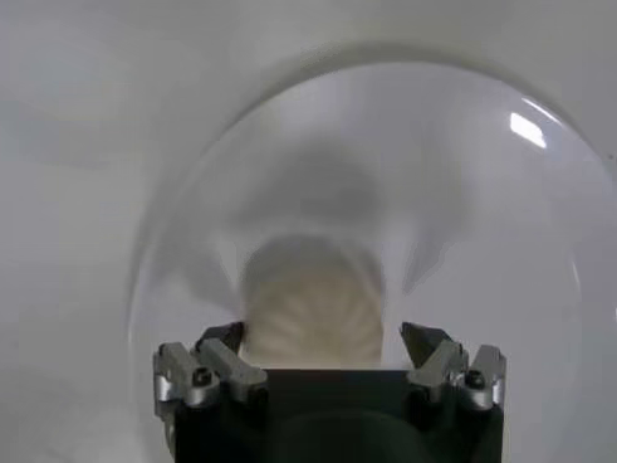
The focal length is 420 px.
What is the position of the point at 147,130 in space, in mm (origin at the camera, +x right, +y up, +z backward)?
(-92, 58, -237)

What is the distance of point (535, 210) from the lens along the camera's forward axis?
0.863 ft

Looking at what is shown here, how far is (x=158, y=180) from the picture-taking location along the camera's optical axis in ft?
0.779

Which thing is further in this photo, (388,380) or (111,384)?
(111,384)

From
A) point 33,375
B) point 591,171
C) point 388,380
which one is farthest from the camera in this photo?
point 591,171

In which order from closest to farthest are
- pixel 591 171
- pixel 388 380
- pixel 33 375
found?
pixel 388 380 → pixel 33 375 → pixel 591 171

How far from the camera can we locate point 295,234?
0.795ft

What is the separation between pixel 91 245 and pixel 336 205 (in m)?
0.141

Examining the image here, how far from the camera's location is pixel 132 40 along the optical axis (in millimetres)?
237

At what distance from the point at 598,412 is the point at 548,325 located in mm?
69

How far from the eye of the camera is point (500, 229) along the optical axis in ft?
0.859

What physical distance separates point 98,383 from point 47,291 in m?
0.059

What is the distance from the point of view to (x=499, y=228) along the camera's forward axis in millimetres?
262

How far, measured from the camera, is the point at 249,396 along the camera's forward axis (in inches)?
5.58

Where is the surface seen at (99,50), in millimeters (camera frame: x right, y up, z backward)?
(-118, 102, -235)

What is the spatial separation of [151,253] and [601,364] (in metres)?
0.290

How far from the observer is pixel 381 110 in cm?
24.2

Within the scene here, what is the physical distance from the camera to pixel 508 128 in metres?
0.253

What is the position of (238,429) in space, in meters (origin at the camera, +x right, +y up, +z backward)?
(-0.022, -0.062, -0.130)

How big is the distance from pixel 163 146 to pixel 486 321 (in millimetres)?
223

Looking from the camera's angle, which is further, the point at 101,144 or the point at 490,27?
the point at 490,27

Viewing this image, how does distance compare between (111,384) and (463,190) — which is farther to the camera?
(463,190)

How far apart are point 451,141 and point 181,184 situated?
0.533 ft
